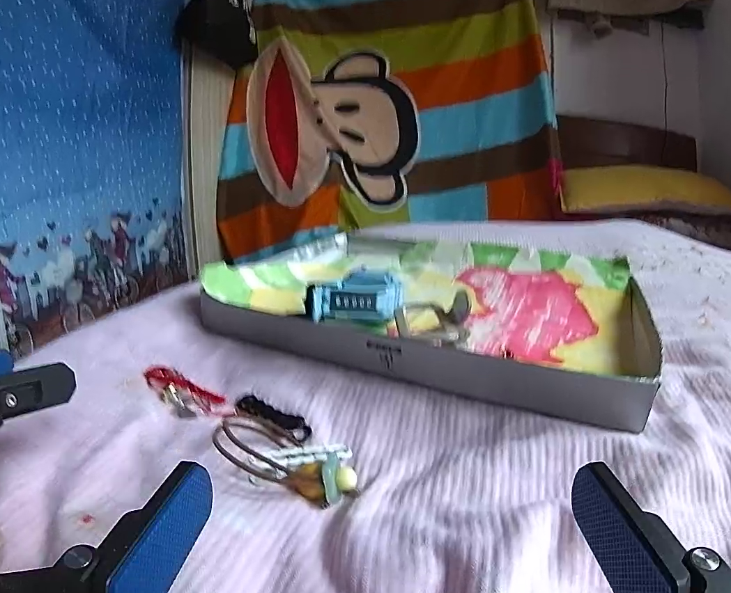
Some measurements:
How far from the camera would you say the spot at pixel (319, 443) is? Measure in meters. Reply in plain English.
The depth is 0.22 metres.
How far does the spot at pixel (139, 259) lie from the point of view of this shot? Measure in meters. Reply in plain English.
It's 1.04 metres away.
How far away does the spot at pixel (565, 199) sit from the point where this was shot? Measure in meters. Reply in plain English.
Around 1.21 metres.
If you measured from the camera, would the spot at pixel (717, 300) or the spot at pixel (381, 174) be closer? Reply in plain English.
The spot at pixel (717, 300), by the look of it.
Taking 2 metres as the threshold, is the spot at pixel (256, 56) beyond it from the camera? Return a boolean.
false
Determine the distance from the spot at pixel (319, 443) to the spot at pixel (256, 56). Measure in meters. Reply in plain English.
About 1.58 metres, straight-line.
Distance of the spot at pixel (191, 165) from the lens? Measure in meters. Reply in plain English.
Depth: 1.35 metres.
